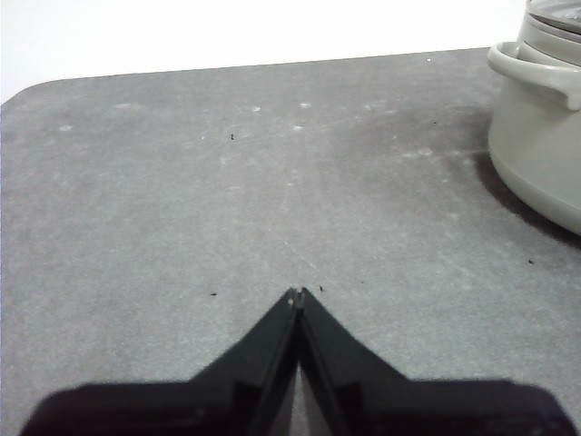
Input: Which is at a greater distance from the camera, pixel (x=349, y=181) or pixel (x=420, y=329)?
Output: That's pixel (x=349, y=181).
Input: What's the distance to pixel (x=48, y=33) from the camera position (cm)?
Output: Around 64.1 cm.
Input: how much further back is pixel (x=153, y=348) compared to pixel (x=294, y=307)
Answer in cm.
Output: 13.0 cm behind.
